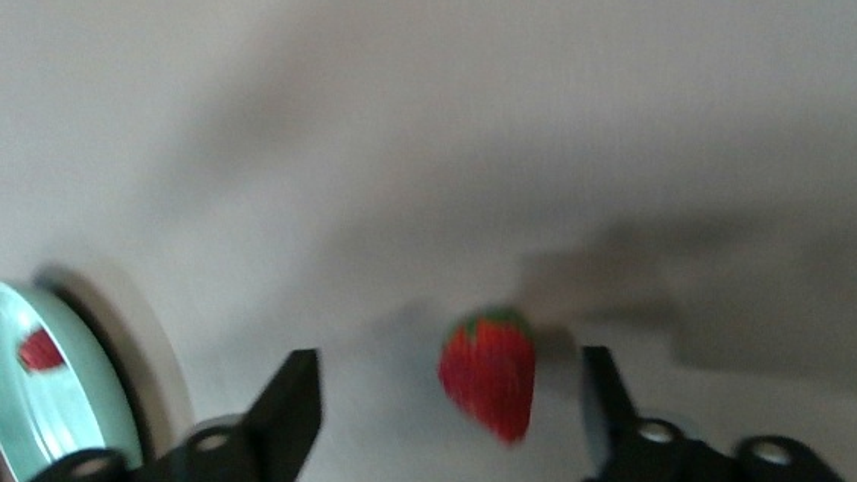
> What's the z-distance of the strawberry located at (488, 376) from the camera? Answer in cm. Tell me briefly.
18cm.
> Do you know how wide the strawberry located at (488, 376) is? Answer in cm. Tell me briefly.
Close to 3cm.
